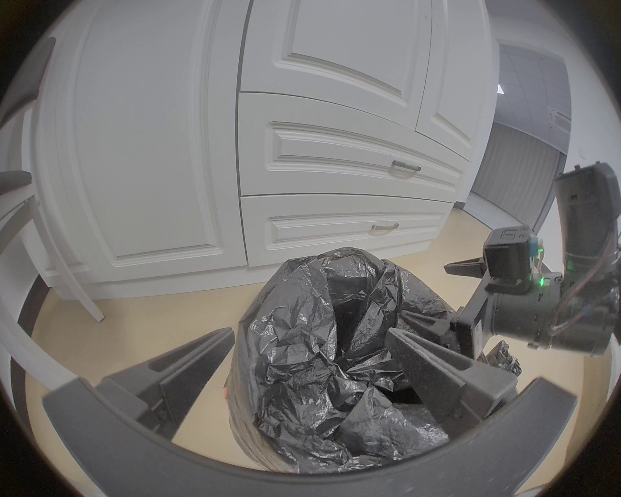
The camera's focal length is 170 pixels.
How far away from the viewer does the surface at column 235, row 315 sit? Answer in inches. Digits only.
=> 14.8
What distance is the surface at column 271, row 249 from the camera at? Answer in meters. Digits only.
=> 0.394
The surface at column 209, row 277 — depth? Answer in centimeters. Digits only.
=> 39.3
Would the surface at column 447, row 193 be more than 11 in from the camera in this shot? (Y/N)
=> Y
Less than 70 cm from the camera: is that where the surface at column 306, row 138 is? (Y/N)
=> Y
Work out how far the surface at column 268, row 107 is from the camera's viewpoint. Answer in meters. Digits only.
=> 0.218
